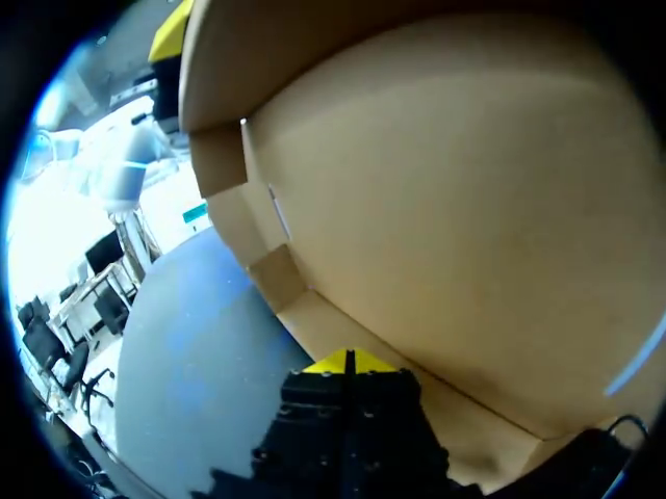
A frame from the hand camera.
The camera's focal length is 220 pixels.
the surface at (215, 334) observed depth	15.2 cm.
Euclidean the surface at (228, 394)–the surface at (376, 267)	11.5 cm.
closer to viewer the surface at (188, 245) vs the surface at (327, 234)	The surface at (327, 234).
